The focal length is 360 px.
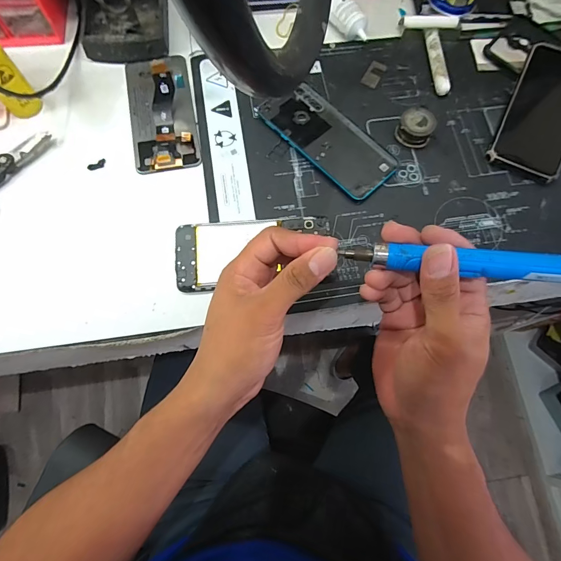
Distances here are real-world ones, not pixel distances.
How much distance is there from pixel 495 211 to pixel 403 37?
26.1cm

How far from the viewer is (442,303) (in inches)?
8.86

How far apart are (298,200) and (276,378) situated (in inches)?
30.40

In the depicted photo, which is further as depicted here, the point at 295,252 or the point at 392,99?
the point at 392,99

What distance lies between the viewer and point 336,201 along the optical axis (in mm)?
396

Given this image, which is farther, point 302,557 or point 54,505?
point 302,557

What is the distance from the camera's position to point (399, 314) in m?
0.283

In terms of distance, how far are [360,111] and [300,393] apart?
823 mm

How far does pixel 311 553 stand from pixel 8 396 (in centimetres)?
102.6

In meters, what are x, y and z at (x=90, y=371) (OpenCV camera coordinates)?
(-0.548, 0.265, 1.022)

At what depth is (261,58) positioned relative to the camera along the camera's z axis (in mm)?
136

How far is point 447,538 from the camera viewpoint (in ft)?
0.847

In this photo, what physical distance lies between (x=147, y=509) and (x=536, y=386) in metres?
1.197

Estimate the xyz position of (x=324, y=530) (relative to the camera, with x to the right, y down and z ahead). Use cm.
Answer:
(4.2, 23.7, 32.2)

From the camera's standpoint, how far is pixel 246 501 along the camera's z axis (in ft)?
1.137

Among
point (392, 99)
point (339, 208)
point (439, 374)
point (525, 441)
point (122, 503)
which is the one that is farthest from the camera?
point (525, 441)

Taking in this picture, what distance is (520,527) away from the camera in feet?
3.137

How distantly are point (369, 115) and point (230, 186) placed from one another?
19.0cm

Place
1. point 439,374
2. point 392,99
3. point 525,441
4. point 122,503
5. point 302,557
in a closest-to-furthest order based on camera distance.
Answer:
point 439,374, point 122,503, point 302,557, point 392,99, point 525,441

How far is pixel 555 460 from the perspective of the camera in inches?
39.72

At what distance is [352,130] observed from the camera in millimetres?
427

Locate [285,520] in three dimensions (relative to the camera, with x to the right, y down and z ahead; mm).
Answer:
(5, 231, 330)

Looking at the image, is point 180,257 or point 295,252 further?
point 180,257
